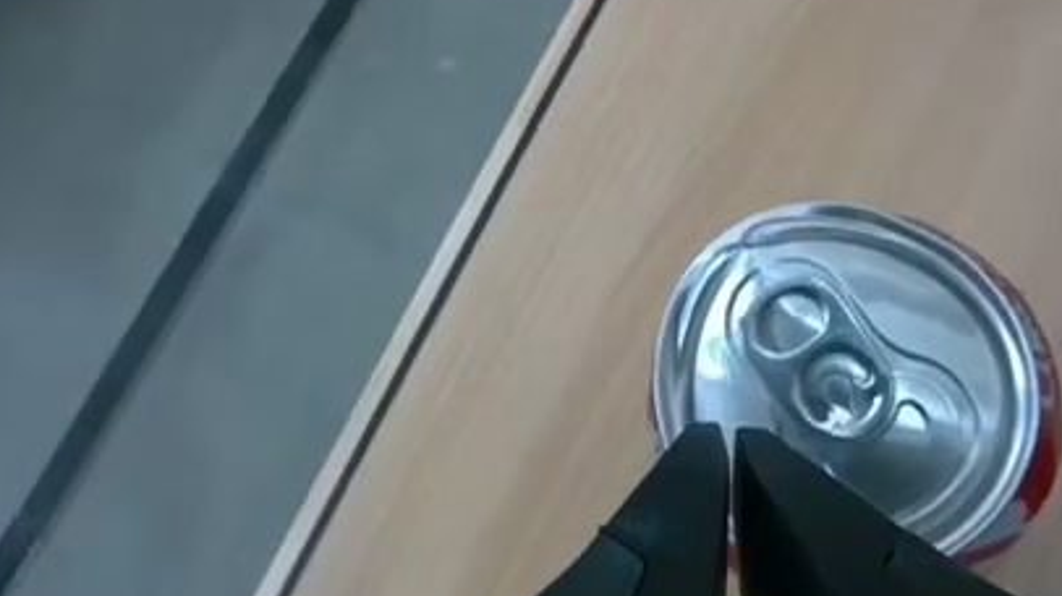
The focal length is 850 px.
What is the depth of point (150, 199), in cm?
154.3
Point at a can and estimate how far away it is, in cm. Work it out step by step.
Pixel: (848, 341)
Endpoints: (676, 290), (1060, 435)
Apparent size = √((1060 - 676)² + (435 - 290)²) = 410 px
Physical size ≈ 5.4 cm
Distance = focal length × physical size / apparent size = 850 × 5.4 / 410 = 11.2 cm
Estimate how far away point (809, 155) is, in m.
0.262
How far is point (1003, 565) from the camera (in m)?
0.257
